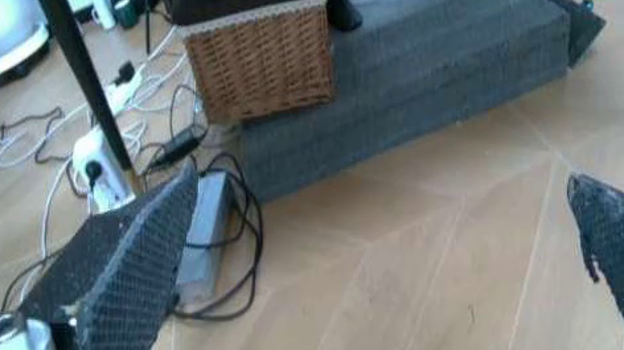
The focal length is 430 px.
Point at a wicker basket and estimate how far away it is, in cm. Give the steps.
Location: (258, 60)
Opposite edges: (194, 76), (329, 46)
Apparent size = √((329 − 194)² + (76 − 46)²) = 138 px
Real size ≈ 28.6 cm
Distance = focal length × real size ÷ apparent size = 430 × 28.6 ÷ 138 = 89.1 cm
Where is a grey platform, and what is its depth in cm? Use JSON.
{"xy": [435, 56], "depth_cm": 97.0}
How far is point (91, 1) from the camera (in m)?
2.329
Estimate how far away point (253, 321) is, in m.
0.778
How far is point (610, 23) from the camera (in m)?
1.074
